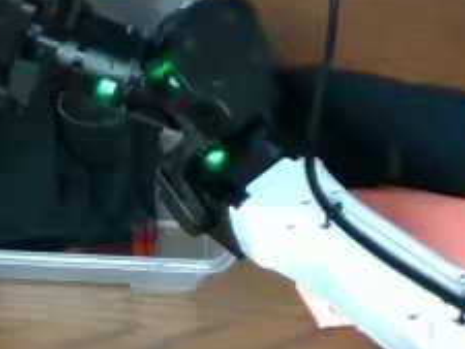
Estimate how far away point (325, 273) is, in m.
0.528
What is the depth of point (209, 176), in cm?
58.5
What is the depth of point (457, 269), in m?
0.489
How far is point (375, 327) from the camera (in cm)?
51.4
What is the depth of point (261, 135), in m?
0.595
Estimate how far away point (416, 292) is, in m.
0.485
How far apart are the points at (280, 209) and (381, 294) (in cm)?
8.4
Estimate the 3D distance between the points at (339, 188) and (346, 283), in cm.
6.5
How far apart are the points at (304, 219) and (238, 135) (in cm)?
8.6
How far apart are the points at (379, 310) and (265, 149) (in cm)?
13.4
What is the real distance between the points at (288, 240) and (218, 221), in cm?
6.3
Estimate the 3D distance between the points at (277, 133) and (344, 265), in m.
0.113
